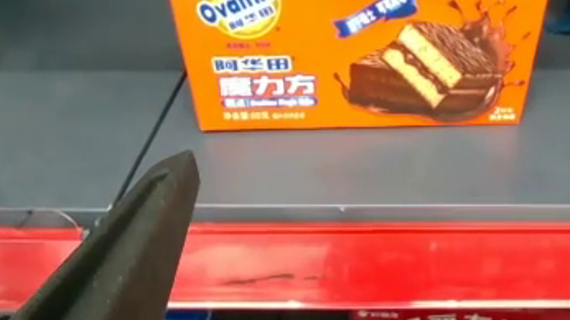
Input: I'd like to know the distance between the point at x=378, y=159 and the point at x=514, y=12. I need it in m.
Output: 0.113 m.
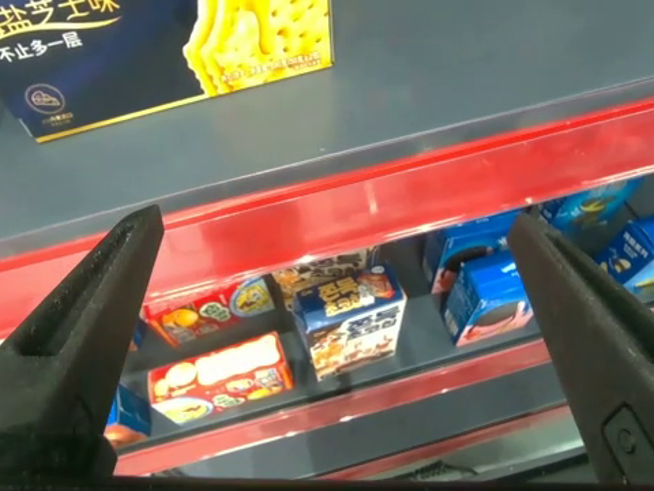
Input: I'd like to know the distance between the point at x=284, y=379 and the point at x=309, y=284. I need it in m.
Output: 0.114 m.
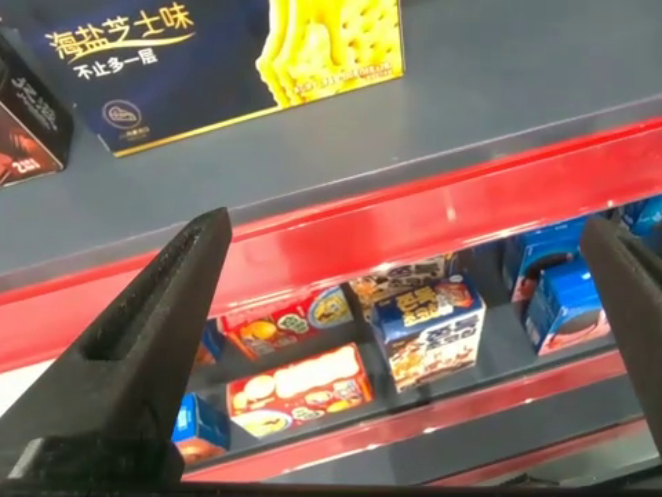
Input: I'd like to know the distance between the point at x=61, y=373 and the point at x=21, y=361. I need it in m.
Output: 0.184 m.
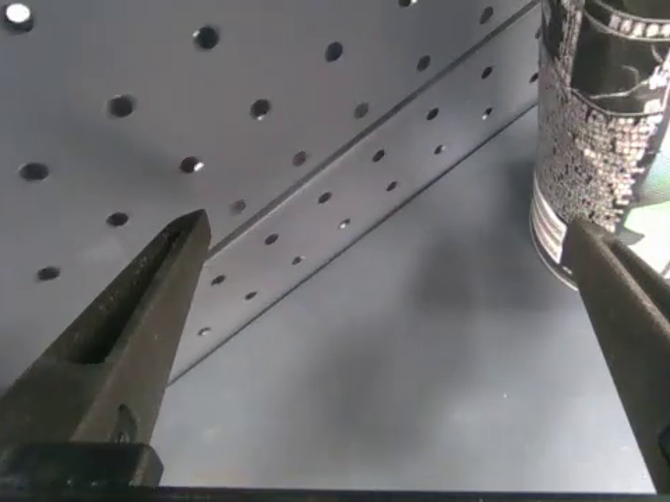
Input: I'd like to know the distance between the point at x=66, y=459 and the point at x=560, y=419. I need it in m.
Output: 0.151 m.
